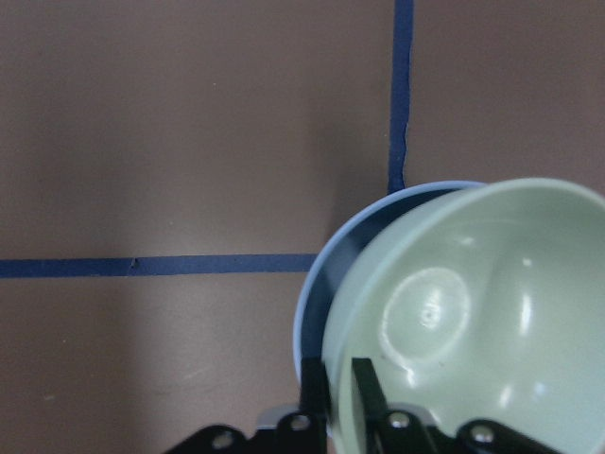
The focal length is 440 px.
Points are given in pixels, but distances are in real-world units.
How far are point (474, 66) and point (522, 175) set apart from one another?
0.064 meters

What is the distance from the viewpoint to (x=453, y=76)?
0.230 meters

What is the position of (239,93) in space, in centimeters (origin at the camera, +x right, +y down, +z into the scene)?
(-3.3, -6.8, 22.4)

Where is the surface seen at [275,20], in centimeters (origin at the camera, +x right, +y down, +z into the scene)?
(-1.5, -10.4, 22.0)

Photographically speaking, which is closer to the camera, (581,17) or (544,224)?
(544,224)

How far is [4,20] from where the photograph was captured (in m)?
0.212

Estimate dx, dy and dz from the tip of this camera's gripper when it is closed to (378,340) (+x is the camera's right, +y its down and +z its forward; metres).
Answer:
(0.026, -0.001, 0.061)

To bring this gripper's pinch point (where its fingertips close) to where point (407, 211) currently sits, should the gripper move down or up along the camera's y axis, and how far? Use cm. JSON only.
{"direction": "up", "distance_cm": 6.5}

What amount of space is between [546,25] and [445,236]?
0.416ft

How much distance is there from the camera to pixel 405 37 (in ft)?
0.739

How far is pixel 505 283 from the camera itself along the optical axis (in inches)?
8.38

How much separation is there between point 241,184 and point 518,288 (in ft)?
0.480

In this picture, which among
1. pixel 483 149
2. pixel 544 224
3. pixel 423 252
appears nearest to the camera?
pixel 544 224

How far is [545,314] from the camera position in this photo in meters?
0.202

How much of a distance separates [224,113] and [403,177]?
0.327 ft

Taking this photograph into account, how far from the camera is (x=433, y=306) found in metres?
0.226

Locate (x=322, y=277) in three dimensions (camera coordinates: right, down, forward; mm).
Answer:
(9, 26, 223)

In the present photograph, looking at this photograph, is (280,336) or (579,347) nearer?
(579,347)

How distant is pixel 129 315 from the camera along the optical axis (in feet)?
0.782

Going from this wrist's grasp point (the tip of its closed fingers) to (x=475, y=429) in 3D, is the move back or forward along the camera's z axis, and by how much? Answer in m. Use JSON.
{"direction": "back", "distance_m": 0.054}

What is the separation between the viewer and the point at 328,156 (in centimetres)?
23.2

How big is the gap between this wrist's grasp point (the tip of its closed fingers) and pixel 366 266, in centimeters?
5.0

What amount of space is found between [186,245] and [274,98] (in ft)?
0.294

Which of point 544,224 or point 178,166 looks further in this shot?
point 178,166

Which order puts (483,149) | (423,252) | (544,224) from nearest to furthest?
(544,224)
(423,252)
(483,149)

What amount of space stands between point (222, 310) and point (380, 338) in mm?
86

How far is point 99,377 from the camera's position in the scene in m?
0.243
